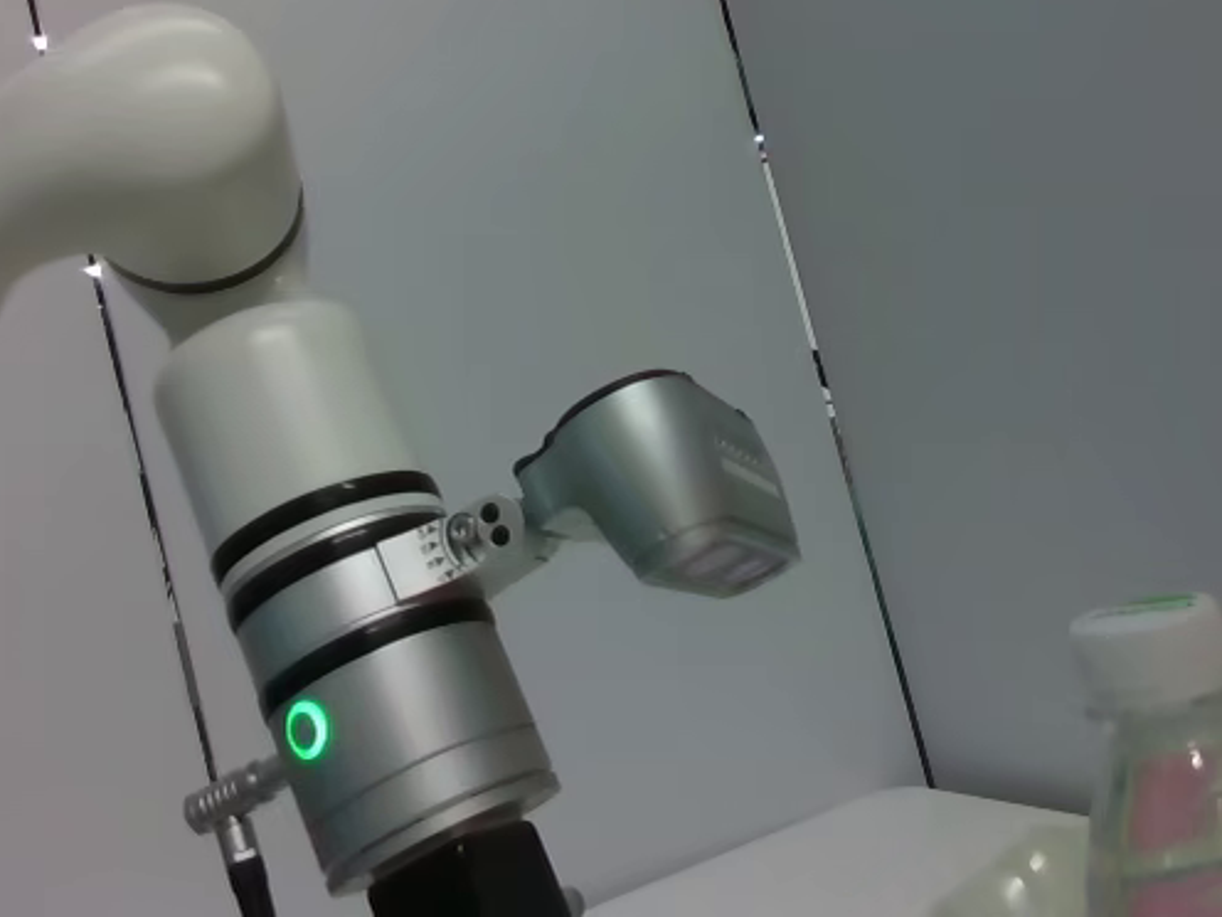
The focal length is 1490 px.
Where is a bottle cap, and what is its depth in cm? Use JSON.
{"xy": [1159, 652], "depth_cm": 30.8}
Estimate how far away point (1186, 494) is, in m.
0.682
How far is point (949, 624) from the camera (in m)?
0.882
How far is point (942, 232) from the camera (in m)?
0.808
